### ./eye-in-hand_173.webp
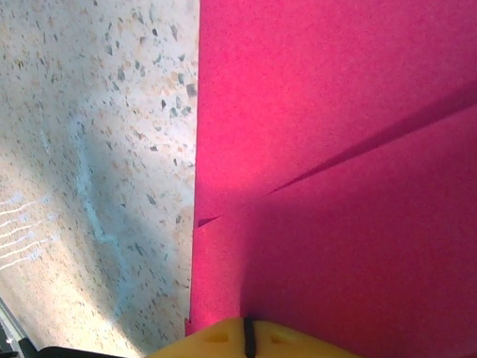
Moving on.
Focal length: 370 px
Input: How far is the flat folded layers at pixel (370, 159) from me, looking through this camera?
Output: 2.2 in
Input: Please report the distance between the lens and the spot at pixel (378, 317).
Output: 2.5 in
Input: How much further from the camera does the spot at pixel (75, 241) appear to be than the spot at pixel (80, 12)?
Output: 2.8 in
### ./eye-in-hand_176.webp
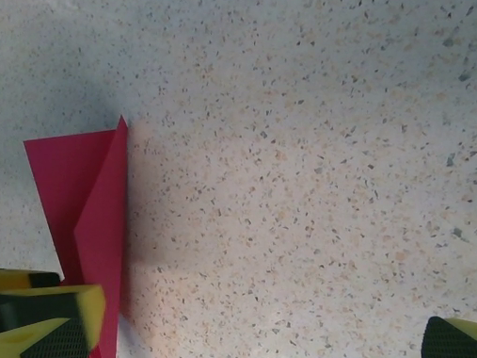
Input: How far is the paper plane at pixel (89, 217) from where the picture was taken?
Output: 9.2 in
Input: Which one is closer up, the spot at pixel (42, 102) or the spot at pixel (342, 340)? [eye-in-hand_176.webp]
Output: the spot at pixel (342, 340)
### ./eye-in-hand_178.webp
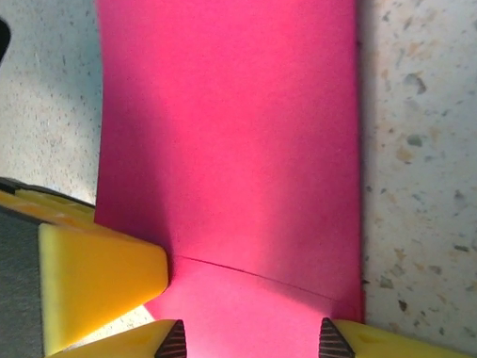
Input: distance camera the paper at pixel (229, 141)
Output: 4.0 in
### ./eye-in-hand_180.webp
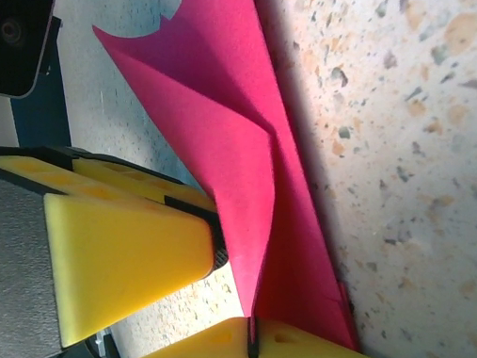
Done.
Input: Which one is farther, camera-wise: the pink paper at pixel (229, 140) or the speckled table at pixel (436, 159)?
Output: the pink paper
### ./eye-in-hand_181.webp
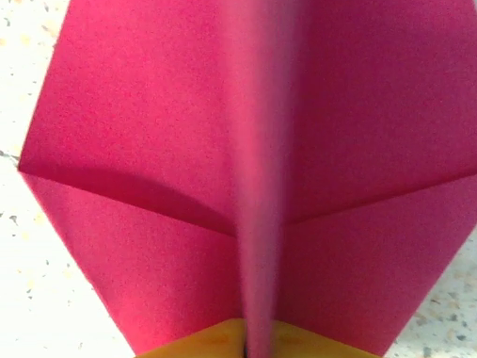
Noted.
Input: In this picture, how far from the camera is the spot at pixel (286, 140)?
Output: 3.0 in
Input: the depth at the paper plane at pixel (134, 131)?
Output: 3.0 in
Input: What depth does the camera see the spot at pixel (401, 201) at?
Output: 2.9 in
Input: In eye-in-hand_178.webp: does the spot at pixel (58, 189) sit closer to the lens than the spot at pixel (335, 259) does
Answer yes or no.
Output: no
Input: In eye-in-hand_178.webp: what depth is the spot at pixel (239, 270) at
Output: 4.1 in
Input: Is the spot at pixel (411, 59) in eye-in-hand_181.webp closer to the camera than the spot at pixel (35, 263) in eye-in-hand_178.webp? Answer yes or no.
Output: yes
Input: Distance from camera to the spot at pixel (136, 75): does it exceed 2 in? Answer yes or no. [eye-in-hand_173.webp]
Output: yes
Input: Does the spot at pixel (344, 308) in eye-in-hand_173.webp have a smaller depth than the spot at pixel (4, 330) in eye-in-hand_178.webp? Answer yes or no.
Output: yes
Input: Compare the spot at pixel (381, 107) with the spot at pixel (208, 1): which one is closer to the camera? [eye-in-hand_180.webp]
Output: the spot at pixel (381, 107)
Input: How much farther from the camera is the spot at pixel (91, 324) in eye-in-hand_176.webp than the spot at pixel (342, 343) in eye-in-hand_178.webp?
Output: 5.0 in
